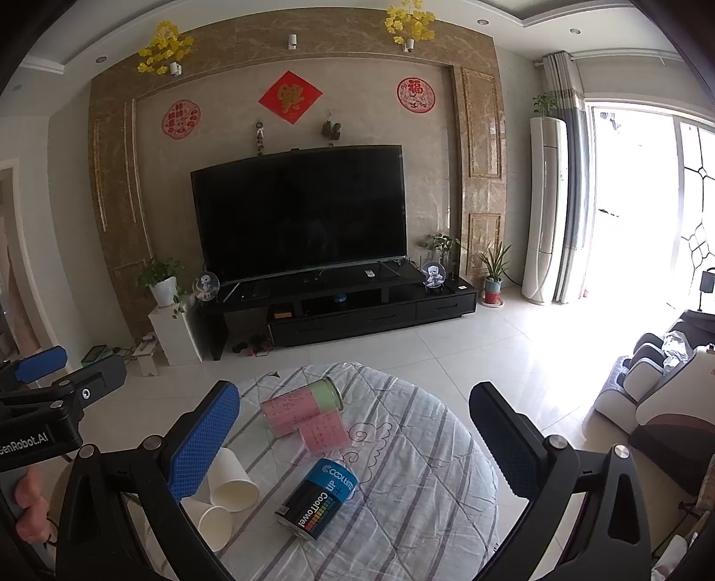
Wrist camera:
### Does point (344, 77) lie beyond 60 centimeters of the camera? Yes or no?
yes

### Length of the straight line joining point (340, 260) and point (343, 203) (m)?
0.410

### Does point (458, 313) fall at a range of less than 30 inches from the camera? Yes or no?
no

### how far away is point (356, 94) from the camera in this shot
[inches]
61.4

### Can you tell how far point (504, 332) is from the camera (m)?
1.881

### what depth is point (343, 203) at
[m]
1.753

